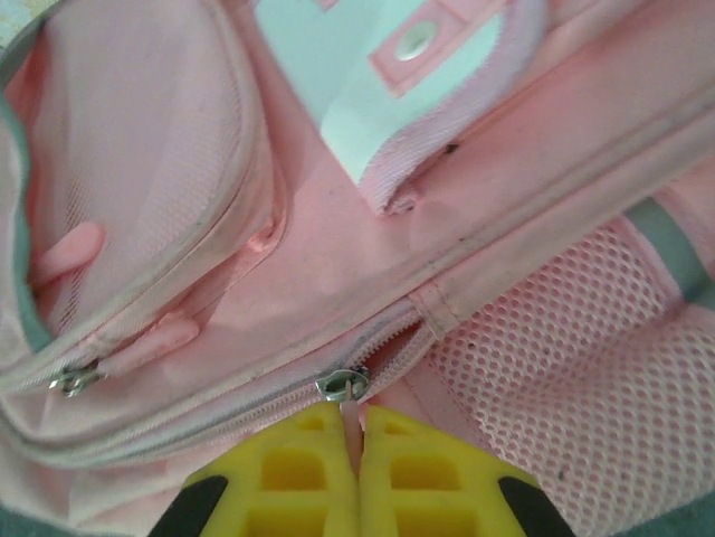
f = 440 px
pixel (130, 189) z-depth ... 170 mm
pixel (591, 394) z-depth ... 111 mm
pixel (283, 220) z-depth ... 146 mm
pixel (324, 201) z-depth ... 142 mm
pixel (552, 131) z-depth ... 111 mm
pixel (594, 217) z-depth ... 107 mm
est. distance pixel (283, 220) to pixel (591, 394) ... 104 mm
